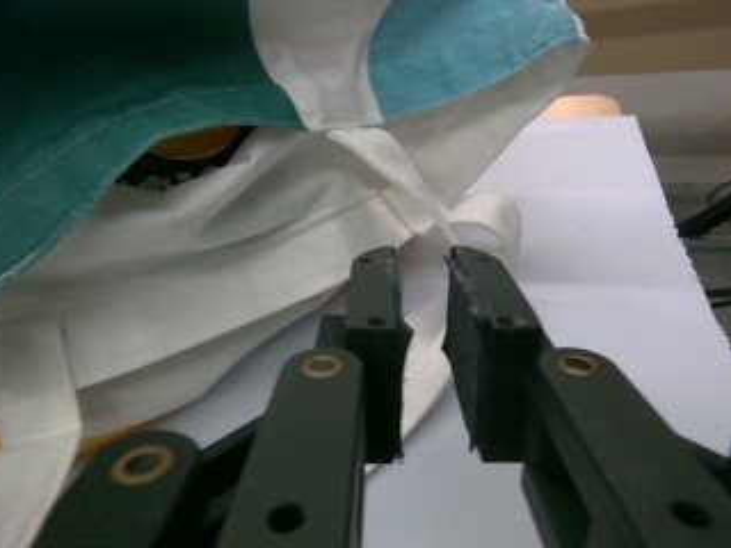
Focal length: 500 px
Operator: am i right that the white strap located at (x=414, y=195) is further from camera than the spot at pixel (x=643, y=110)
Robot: no
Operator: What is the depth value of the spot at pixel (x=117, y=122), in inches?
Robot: about 6.5 in
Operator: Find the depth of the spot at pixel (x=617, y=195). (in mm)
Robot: about 295 mm
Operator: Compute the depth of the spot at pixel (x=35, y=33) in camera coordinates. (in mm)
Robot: about 160 mm
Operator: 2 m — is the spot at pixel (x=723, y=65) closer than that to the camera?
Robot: yes
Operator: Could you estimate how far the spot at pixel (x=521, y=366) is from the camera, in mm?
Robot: about 77 mm
